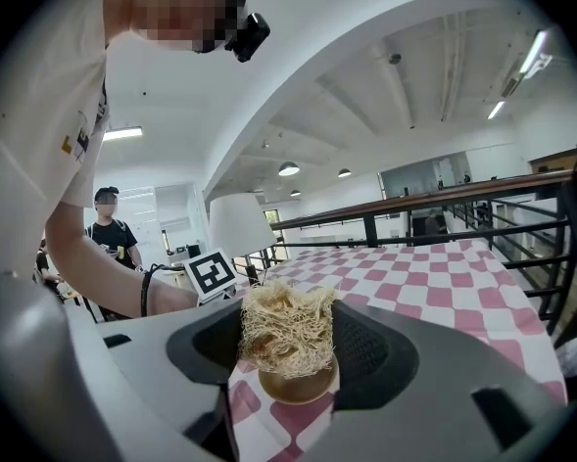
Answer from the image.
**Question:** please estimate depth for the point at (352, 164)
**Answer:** 17.9 feet.

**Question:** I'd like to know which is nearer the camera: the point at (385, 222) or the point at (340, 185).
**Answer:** The point at (385, 222).

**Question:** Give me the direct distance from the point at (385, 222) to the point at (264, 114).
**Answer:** 18.5 feet.

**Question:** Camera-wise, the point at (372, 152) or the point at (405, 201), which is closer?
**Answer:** The point at (405, 201).

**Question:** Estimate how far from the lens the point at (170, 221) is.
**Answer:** 13.9 feet.

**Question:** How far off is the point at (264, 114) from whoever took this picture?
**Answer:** 4.2 feet.

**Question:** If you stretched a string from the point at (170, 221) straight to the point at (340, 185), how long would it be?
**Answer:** 21.8 feet.

